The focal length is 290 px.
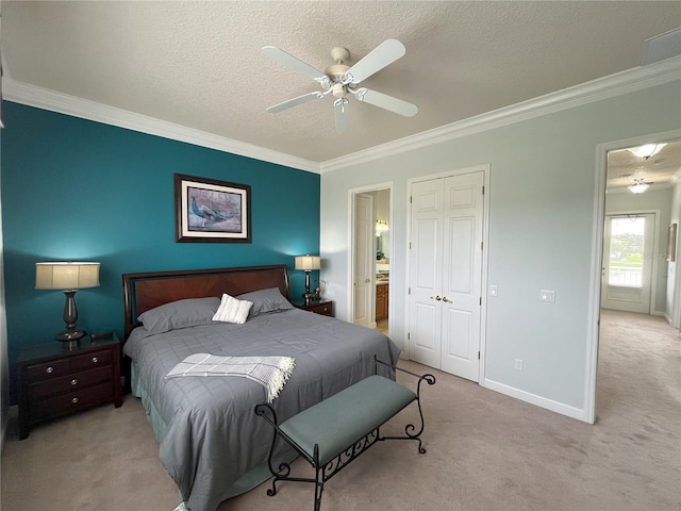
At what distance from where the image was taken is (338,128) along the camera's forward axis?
2391 millimetres

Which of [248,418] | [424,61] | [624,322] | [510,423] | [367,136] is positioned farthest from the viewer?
[624,322]

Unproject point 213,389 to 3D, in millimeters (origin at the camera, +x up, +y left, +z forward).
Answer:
(-791, 753, 1694)

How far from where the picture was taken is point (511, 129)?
9.50 feet

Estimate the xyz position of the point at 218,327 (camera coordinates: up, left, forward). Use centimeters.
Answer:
(-74, 125, 294)

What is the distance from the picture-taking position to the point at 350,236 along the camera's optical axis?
14.8ft

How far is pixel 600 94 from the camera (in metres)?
2.38

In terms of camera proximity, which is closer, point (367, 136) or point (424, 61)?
point (424, 61)

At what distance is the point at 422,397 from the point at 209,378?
2120 mm

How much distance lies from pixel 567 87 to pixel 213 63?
2.89m

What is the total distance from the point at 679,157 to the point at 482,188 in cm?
350

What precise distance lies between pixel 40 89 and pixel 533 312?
4.94m

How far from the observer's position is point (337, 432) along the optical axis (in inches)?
63.7

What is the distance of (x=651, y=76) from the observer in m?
2.15

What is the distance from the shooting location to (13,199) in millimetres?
2469

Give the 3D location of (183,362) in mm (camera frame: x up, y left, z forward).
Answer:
(-761, 1117, 2037)

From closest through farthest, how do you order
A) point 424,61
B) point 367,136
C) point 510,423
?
point 424,61, point 510,423, point 367,136

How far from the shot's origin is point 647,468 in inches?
78.5

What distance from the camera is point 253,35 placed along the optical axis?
72.7 inches

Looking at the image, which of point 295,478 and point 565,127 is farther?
point 565,127

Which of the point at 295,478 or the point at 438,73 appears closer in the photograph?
the point at 295,478

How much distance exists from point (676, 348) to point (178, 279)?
7.08 m

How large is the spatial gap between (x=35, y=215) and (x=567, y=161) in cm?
480
